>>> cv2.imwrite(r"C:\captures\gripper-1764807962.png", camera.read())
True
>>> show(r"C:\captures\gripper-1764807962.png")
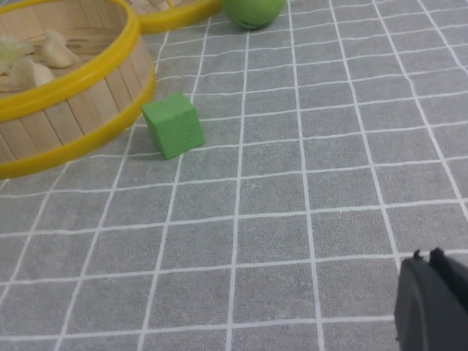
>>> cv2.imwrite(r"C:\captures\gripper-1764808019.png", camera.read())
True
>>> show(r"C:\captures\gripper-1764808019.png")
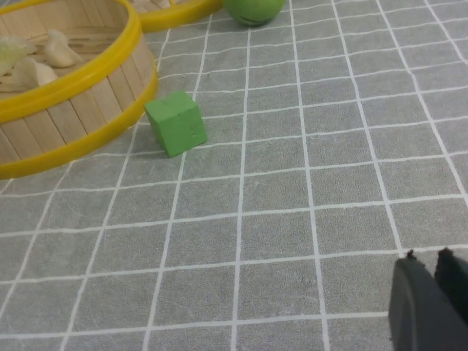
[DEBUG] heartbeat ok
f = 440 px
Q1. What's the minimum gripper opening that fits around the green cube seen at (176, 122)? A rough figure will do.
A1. About 4 cm.

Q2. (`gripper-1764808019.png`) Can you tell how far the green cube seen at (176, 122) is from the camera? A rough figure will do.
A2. About 34 cm.

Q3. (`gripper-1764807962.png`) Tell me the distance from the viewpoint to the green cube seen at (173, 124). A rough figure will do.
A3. About 34 cm.

